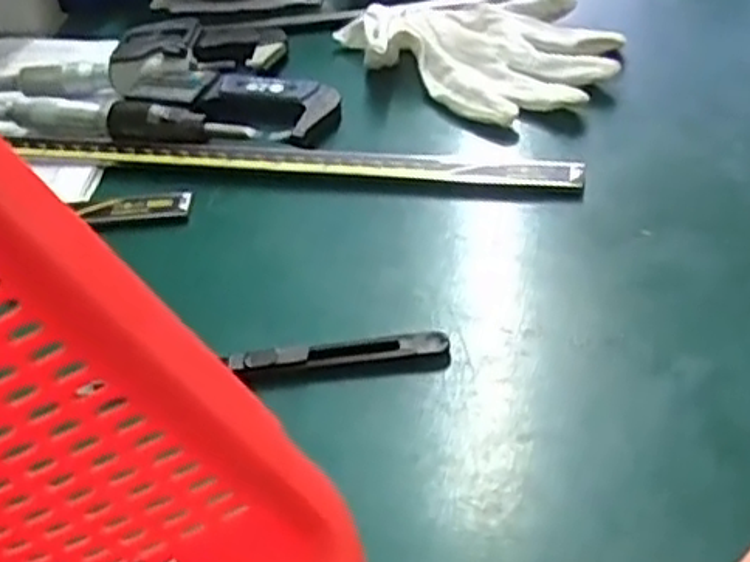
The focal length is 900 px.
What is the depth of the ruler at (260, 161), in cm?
44.4
